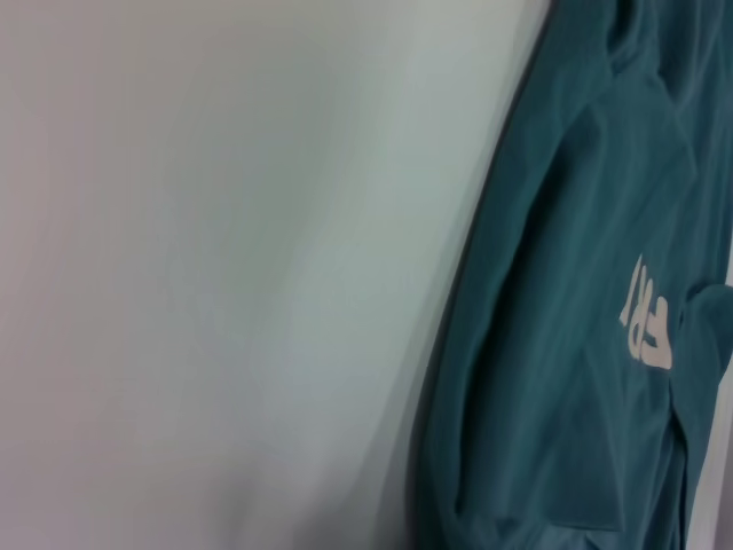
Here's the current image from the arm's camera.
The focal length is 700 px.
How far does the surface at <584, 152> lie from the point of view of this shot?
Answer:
Its depth is about 24.9 centimeters.
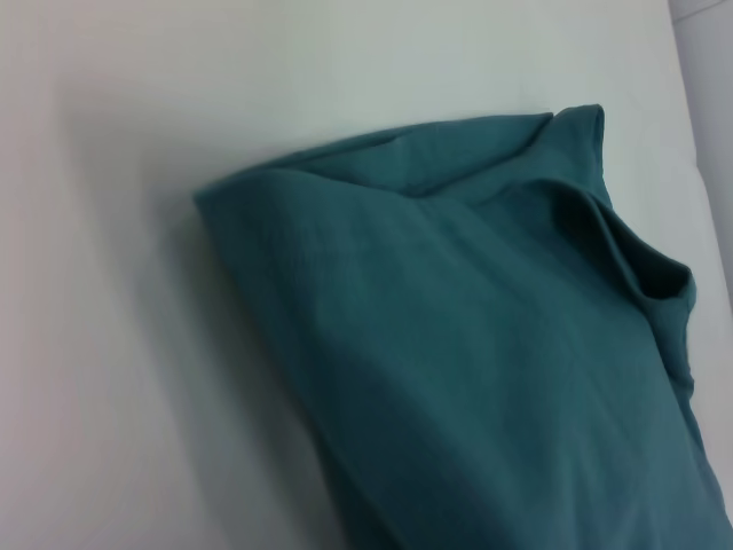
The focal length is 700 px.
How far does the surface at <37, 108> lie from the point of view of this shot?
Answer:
Its depth is about 14.9 centimeters.
